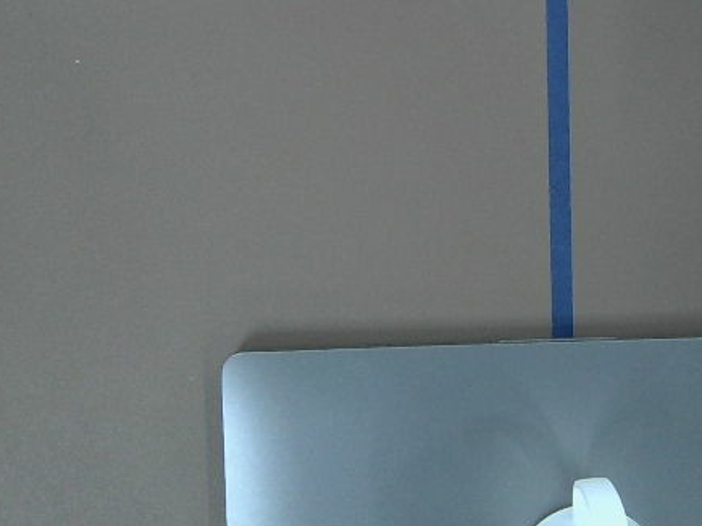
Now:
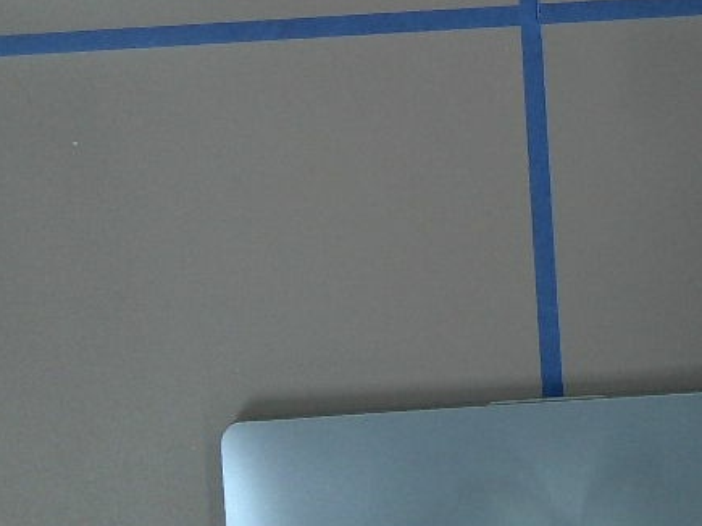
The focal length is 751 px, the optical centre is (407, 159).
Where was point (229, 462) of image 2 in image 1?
[229, 393]
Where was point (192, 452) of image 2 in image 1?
[191, 383]
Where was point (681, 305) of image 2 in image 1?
[697, 249]
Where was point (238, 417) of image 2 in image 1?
[239, 347]
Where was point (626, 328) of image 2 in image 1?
[640, 270]
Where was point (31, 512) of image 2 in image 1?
[23, 439]
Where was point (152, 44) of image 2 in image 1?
out of view
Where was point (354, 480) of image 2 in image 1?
[357, 415]
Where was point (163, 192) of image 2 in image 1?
[168, 115]
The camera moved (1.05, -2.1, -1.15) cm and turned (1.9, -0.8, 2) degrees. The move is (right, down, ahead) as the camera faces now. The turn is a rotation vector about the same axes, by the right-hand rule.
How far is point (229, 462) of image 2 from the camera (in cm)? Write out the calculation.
Same point in image 1: (229, 393)
Lens distortion: small
With the camera's turn undone = (229, 393) rotated by (-1.9, 0.8, -2) degrees = (247, 426)
Shift in y = 426 - 462 = -36 px
Pixels from centre = 426 - 159 = 267 px
Depth = (focal length * move down - pixels from centre * move ahead) / shift = (751 * (-2.1) - 267 * (-1.15)) / (-36) = (-1577.1 - (-307.05)) / (-36) = -1270.05 / (-36) = 35.3 cm
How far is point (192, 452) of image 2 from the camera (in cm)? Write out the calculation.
Same point in image 1: (191, 383)
Lens distortion: small
With the camera's turn undone = (191, 383) rotated by (-1.9, 0.8, -2) degrees = (208, 417)
Shift in y = 417 - 452 = -35 px
Pixels from centre = 417 - 159 = 258 px
Depth = (focal length * move down - pixels from centre * move ahead) / shift = (751 * (-2.1) - 258 * (-1.15)) / (-35) = (-1577.1 - (-296.7)) / (-35) = -1280.4 / (-35) = 36.6 cm
